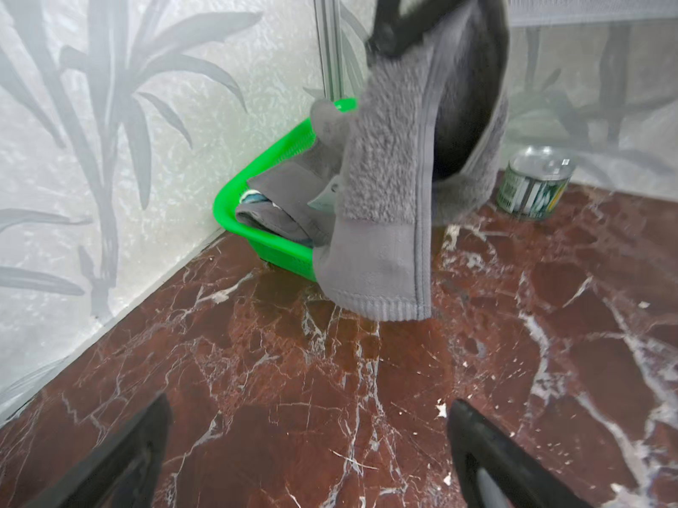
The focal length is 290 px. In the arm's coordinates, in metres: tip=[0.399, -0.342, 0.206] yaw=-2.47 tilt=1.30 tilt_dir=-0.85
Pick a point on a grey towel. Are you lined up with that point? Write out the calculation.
Grey towel: pixel (443, 80)
Going straight down, the gripper lands: below the image
Offset right in the image ≈ 0.081 m
Offset up in the image ≈ 0.123 m
Image right, in the arm's axes = (cos(yaw), sin(yaw)) = (cos(-2.47), sin(-2.47)) = (-0.783, -0.622)
Image up, in the arm's axes = (-sin(yaw), cos(yaw)) = (0.622, -0.783)
Move = offset right × image right + offset up × image up = 0.081 × (-0.783, -0.622) + 0.123 × (0.622, -0.783) = (0.013, -0.147) m
Goal = tip + move = (0.399, -0.342) + (0.013, -0.147) = (0.412, -0.489) m
Length of the move = √(0.013² + (-0.147)²) = 0.148 m
Lined up (within 0.02 m)? 0.148 ≥ 0.02, so no
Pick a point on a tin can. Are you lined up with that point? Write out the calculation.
Tin can: pixel (539, 172)
Going straight down, the gripper lands: below the image
Offset right in the image ≈ 0.288 m
Offset up in the image ≈ 0.303 m
Image right, in the arm's axes = (cos(yaw), sin(yaw)) = (cos(-2.47), sin(-2.47)) = (-0.783, -0.622)
Image up, in the arm's axes = (-sin(yaw), cos(yaw)) = (0.622, -0.783)
Move = offset right × image right + offset up × image up = 0.288 × (-0.783, -0.622) + 0.303 × (0.622, -0.783) = (-0.037, -0.416) m
Goal = tip + move = (0.399, -0.342) + (-0.037, -0.416) = (0.362, -0.758) m
Length of the move = √((-0.037)² + (-0.416)²) = 0.418 m
Lined up (within 0.02 m)? 0.418 ≥ 0.02, so no
